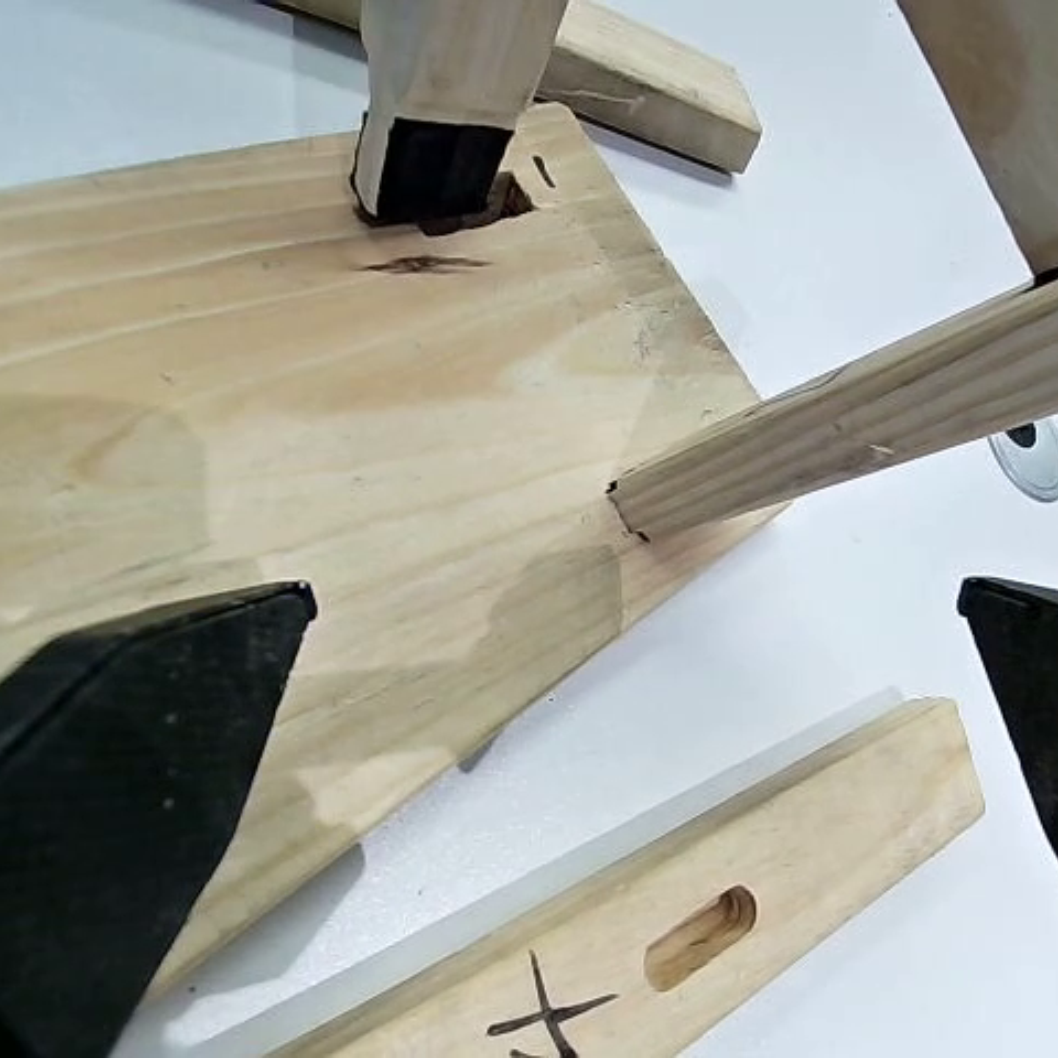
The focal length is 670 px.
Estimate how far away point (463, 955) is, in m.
0.15
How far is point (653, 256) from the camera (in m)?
0.21
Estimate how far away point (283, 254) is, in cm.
15.7
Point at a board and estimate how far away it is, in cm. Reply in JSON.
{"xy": [184, 384], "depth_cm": 13.9}
